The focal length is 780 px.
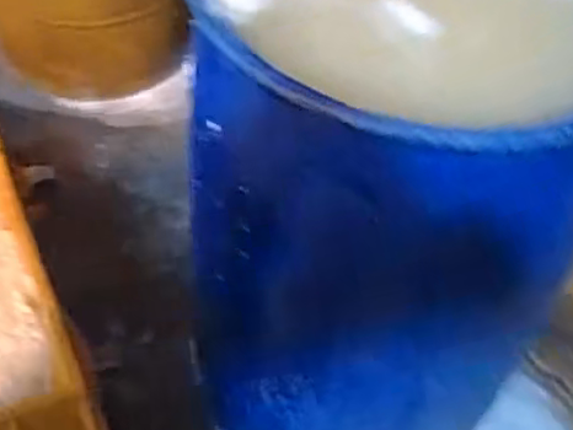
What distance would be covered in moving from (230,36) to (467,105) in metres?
0.314

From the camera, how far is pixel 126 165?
2033 millimetres

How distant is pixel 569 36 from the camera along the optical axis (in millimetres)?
901

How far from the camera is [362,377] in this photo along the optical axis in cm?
122.4

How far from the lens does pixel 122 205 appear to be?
1.750 m

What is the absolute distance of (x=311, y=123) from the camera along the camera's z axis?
778 millimetres

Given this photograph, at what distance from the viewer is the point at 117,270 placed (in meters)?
1.683

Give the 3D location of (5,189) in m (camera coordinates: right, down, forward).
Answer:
(-0.427, -0.037, 1.144)

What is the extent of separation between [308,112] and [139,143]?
1320mm

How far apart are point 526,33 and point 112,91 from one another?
51.93 inches

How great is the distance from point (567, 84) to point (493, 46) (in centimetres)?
11.4

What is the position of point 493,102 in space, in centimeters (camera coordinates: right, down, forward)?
(24.4, -13.6, 96.5)

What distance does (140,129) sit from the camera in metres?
2.014

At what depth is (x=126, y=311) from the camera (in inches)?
65.19

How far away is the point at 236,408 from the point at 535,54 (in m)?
0.797

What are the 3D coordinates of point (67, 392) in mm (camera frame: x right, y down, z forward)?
(-272, 219, 960)

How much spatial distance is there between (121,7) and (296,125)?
117.6 centimetres

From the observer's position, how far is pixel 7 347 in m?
1.008
